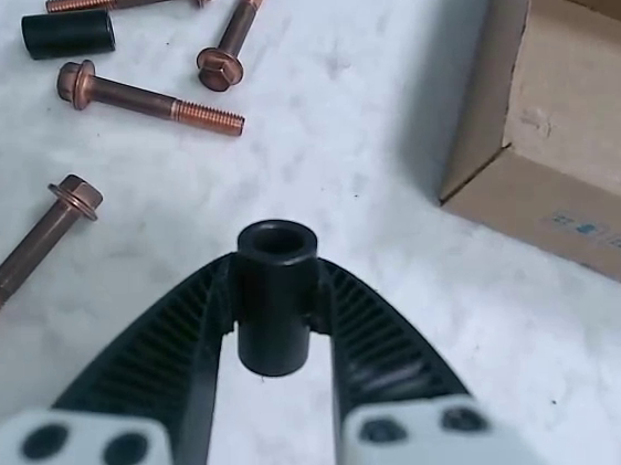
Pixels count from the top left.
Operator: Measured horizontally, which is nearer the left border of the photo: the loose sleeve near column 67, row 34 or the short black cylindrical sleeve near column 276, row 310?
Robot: the loose sleeve
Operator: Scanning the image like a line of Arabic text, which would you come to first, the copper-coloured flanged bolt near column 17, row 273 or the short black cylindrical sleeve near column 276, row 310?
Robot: the short black cylindrical sleeve
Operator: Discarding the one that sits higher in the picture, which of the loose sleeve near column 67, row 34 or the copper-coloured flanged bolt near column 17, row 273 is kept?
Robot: the copper-coloured flanged bolt
